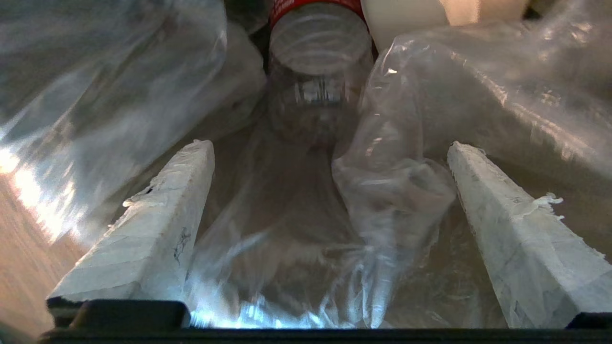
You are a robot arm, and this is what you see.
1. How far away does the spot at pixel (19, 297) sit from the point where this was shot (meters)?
0.865 meters from the camera.
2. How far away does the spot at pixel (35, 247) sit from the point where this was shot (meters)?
0.727 meters from the camera.
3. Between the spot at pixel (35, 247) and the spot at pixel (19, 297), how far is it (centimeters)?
That's roughly 27.7 centimeters.
